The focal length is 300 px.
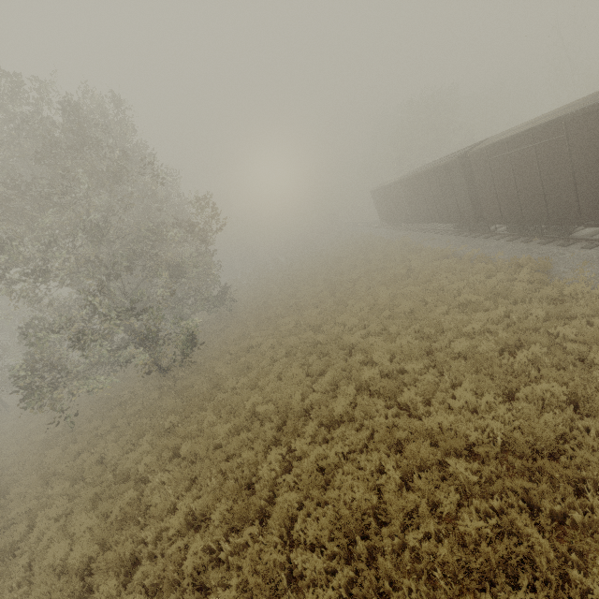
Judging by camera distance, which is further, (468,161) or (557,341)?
(468,161)

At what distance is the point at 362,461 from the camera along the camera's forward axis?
6699 mm

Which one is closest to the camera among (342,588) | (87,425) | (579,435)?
(342,588)

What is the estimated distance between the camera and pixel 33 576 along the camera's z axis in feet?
26.3

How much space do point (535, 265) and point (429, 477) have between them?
9924mm

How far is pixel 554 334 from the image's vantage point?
8.03 metres

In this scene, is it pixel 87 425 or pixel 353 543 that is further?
pixel 87 425

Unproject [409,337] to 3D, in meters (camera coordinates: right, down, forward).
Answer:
(3.92, 1.35, 10.67)

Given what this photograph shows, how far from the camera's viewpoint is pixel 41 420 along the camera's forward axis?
65.6 feet

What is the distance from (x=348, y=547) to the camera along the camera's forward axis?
5598 mm

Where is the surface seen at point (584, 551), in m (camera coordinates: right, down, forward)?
(3.97, 3.51, 4.17)

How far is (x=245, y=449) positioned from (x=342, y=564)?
429 centimetres

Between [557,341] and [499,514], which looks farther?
[557,341]

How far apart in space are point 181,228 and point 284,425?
1369 centimetres

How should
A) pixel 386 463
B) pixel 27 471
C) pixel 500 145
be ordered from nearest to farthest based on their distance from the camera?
pixel 386 463 < pixel 500 145 < pixel 27 471

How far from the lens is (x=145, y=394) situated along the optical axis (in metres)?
16.9

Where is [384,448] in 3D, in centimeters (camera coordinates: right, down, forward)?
(197, 347, 695)

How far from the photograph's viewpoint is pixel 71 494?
418 inches

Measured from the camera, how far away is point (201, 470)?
862cm
